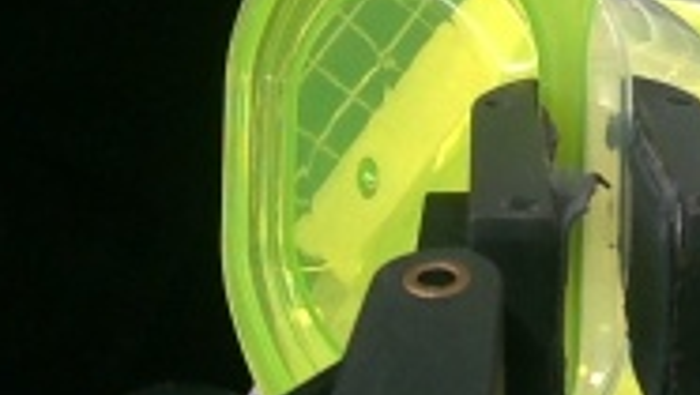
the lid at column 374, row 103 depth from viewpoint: 0.200 m
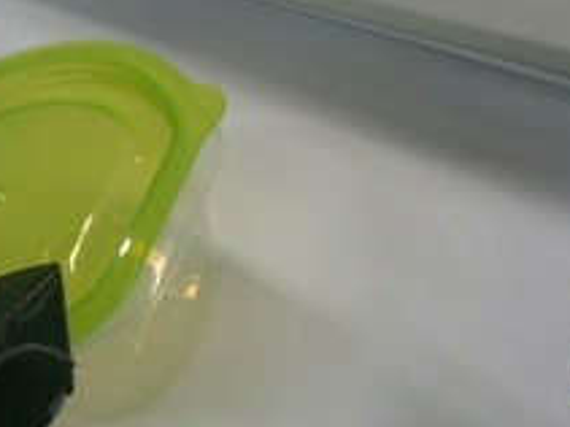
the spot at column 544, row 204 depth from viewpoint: 0.171 m
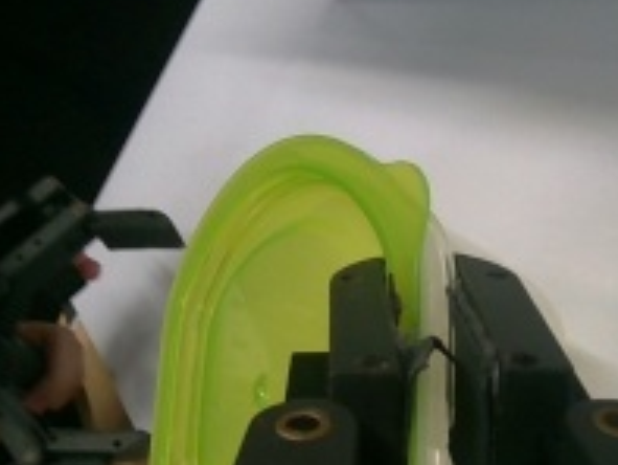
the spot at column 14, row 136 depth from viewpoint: 1.152 m
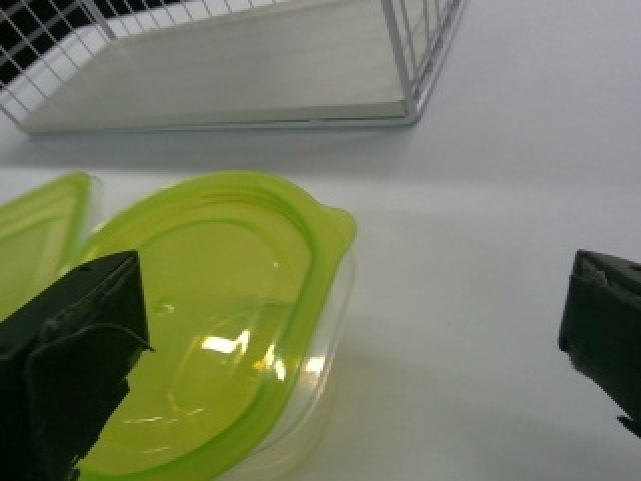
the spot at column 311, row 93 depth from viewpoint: 0.260 m
